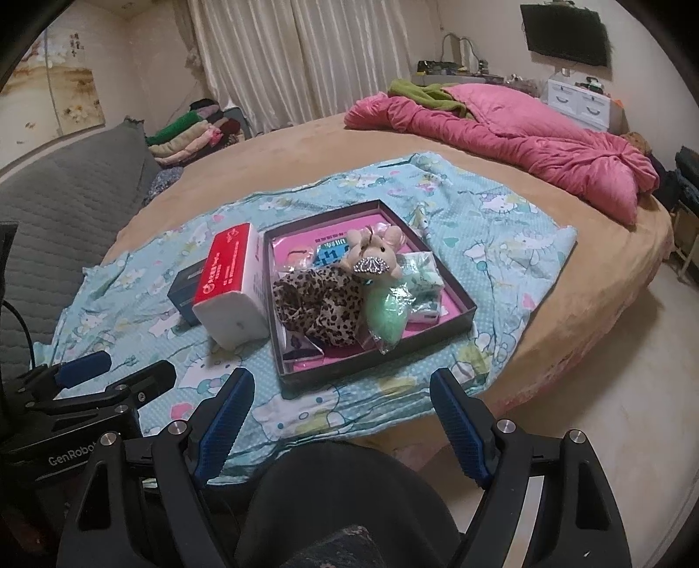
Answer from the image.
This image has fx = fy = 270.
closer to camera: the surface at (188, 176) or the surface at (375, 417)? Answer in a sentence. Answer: I'd say the surface at (375, 417).
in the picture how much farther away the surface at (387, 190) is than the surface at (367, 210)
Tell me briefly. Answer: Around 8.3 cm deeper.
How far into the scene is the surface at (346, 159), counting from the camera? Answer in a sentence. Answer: I'd say 79.3 cm.
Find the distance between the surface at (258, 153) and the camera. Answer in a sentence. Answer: I'd estimate 112.9 cm.
